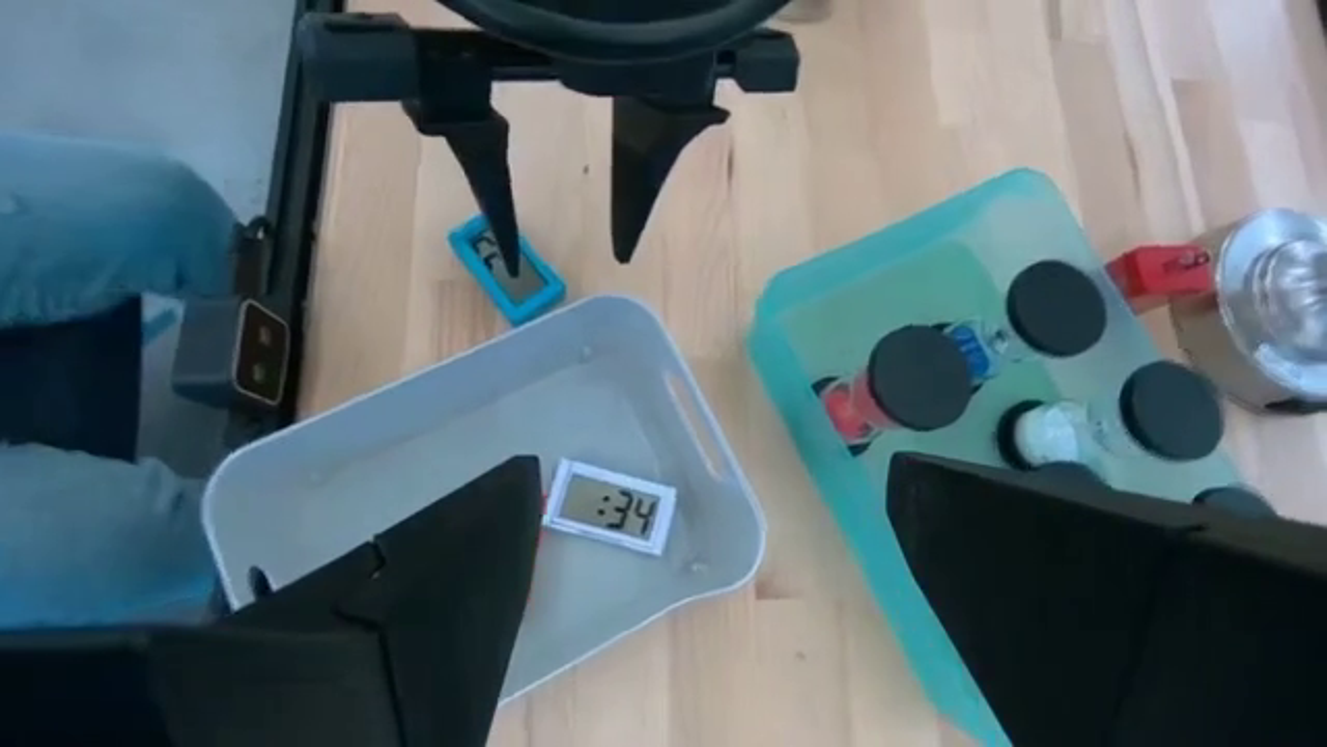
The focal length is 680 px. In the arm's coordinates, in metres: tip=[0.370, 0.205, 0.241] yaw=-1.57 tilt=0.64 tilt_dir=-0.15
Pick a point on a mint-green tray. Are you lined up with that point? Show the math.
Mint-green tray: at (927, 270)
Where the gripper would land, going straight down: (629, 534)
Offset right in the picture ≈ 0.184 m
Offset up in the picture ≈ 0.160 m
Picture right, in the arm's axes = (cos(yaw), sin(yaw)) = (cos(-1.57), sin(-1.57)) = (0.001, -1.000)
Picture up, in the arm's axes = (-sin(yaw), cos(yaw)) = (1.000, 0.001)
Move = offset right × picture right + offset up × picture up = 0.184 × (0.001, -1.000) + 0.160 × (1.000, 0.001) = (0.160, -0.184) m
New position = tip + move = (0.370, 0.205) + (0.160, -0.184) = (0.530, 0.021) m
Distance to move = √(0.160² + (-0.184)²) = 0.244 m
Lined up (within 0.02 m)? 0.244 ≥ 0.02, so no
